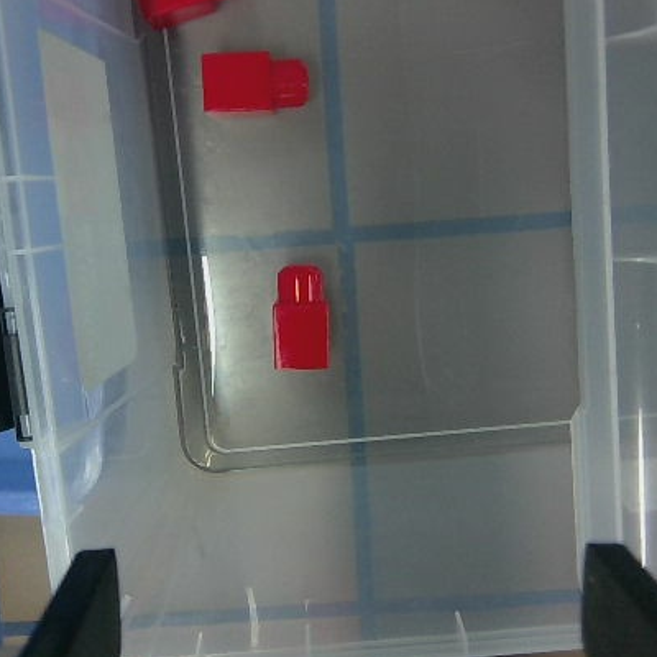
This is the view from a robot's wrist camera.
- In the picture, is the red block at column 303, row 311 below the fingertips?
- No.
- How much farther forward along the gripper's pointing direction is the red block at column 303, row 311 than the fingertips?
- 0.266 meters ahead.
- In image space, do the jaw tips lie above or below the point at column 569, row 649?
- The jaw tips appear above the point at column 569, row 649 in the image.
